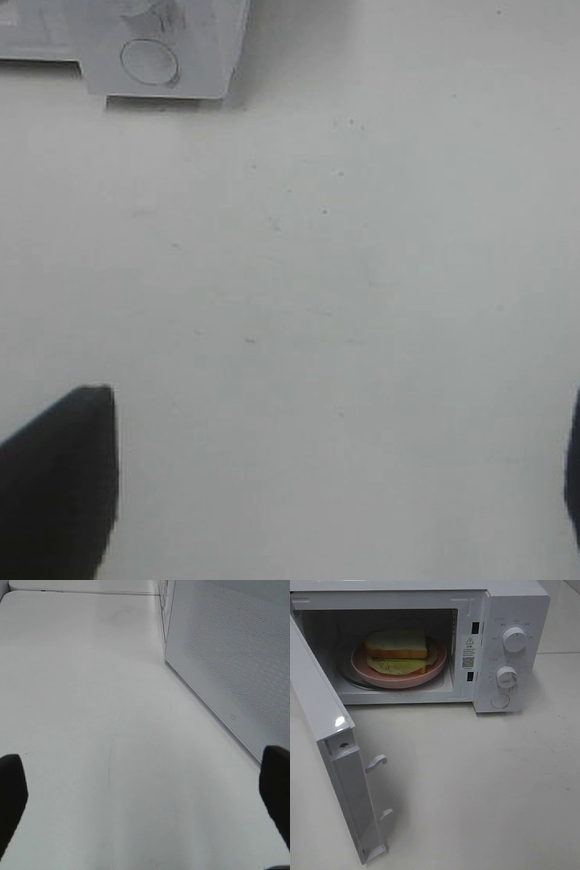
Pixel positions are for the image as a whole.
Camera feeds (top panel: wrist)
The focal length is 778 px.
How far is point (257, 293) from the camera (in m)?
0.439
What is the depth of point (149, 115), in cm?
53.5
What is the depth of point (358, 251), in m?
0.459
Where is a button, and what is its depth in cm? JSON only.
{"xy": [149, 63], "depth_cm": 49.8}
